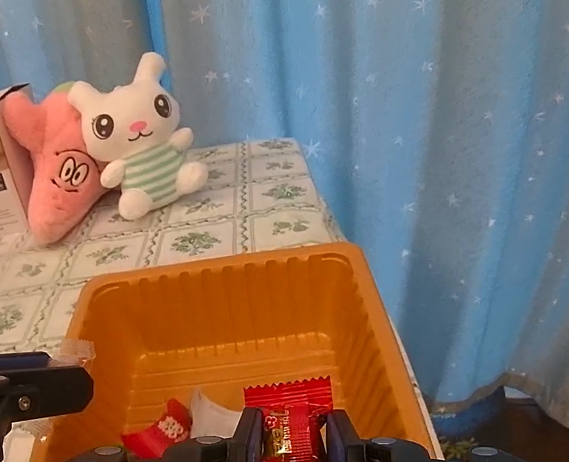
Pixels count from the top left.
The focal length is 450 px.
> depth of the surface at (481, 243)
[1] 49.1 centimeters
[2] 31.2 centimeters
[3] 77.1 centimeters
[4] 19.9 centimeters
[3]
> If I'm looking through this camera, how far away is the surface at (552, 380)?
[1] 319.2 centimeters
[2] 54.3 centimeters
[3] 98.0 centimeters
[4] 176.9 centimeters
[3]
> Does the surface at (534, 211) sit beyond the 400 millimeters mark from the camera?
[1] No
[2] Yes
[2]
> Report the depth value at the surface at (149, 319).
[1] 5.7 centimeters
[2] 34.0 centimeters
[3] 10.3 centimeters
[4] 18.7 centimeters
[2]
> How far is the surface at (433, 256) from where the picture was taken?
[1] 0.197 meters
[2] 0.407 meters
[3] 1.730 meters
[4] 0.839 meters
[4]
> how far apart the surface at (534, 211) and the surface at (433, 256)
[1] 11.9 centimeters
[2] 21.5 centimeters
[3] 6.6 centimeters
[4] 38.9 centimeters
[2]
